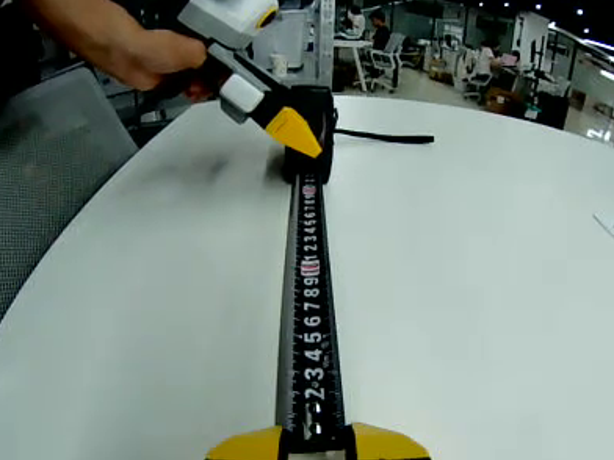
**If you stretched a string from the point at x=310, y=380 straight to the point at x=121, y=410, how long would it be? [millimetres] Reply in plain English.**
distance from the point at x=310, y=380 to the point at x=121, y=410 is roughly 100 mm

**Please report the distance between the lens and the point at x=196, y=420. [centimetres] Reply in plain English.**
In camera coordinates, the point at x=196, y=420 has a depth of 12.9 cm.

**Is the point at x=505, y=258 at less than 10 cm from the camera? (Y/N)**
N

